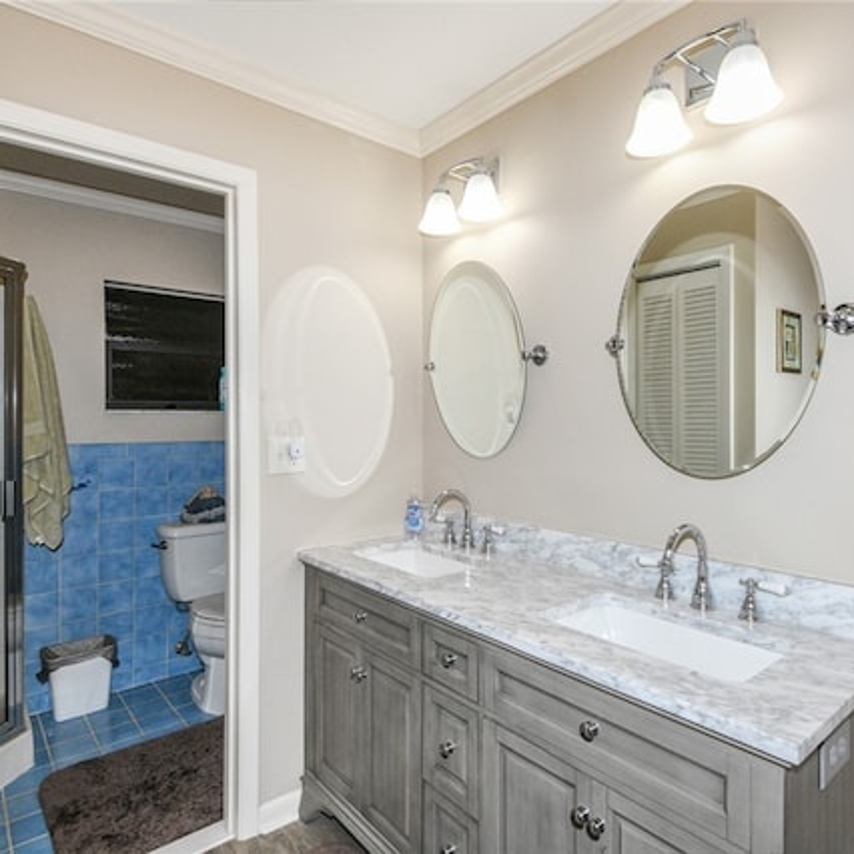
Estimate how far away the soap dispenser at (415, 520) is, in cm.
237.5
